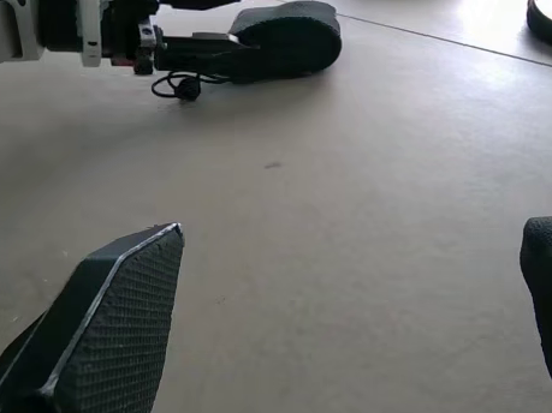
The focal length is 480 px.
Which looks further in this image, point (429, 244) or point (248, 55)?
point (248, 55)

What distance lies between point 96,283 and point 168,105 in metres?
0.28

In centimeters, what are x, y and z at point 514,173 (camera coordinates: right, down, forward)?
(11.7, -1.6, 22.6)

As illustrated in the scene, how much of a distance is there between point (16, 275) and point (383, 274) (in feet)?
0.52

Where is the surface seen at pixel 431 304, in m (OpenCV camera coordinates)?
(0.057, 0.036, 0.171)

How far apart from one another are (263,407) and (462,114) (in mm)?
211

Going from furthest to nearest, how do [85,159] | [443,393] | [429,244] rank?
1. [85,159]
2. [429,244]
3. [443,393]

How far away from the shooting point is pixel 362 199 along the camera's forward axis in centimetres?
22.4

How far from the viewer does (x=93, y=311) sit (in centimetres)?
6.5

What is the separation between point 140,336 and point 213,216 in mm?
154

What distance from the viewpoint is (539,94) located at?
0.949 feet

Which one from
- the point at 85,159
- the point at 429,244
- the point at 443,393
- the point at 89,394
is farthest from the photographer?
the point at 85,159

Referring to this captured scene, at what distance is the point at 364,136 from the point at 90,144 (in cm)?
16.7

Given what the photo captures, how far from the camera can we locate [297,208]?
225 millimetres

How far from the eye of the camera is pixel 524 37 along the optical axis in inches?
14.67

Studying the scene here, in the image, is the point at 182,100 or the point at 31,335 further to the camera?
the point at 182,100

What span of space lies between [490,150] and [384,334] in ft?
0.44

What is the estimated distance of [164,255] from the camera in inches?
3.58

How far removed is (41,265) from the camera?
0.22 meters

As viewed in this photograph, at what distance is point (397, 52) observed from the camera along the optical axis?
0.37 m

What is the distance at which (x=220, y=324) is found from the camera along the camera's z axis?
17.7 cm

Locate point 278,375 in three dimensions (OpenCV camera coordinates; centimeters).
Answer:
(0.1, 5.5, 15.6)

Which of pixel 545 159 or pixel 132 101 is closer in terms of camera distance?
pixel 545 159
